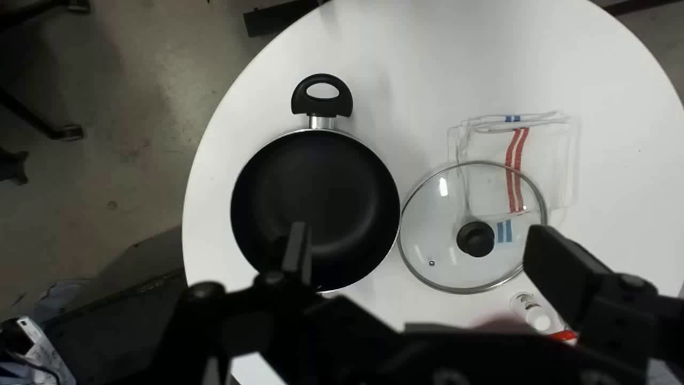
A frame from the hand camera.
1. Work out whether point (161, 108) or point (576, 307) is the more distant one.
point (161, 108)
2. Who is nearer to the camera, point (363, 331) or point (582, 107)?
point (363, 331)
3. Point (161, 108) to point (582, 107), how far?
129.8 centimetres
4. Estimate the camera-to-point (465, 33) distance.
61.2 centimetres
